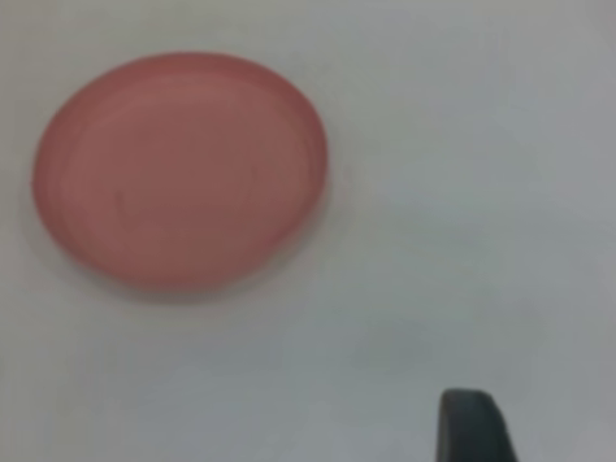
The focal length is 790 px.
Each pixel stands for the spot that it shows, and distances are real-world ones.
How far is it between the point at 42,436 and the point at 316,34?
0.365 metres

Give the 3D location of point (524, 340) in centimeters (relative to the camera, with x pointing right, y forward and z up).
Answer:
(13.2, 48.4, -6.7)

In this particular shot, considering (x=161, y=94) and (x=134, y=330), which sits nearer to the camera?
(x=134, y=330)

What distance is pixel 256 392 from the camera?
46.8 centimetres

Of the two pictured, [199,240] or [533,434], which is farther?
[199,240]

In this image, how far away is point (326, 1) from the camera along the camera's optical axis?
655 mm

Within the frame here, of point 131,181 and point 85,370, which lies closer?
point 85,370

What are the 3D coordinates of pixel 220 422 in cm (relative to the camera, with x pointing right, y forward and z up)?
(-5.1, 45.9, -11.2)

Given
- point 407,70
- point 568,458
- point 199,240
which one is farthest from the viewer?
point 407,70

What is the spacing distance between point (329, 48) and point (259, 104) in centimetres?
8.0

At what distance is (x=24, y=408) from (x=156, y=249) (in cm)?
12.7

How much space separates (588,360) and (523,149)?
162mm

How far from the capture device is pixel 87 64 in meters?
0.621

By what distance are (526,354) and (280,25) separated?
0.328 m

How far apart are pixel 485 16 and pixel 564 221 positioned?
20.1 cm

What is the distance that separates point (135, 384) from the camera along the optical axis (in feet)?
1.550

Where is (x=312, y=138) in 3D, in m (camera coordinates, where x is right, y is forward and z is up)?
(0.003, 0.564, 0.066)

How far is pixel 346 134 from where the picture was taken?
0.576m

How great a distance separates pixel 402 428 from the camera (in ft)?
1.495

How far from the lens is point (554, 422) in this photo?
45.7cm

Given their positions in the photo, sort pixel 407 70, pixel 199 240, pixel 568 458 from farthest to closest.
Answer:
pixel 407 70 → pixel 199 240 → pixel 568 458

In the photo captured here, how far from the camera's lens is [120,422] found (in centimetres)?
46.0

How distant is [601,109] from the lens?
23.00 inches
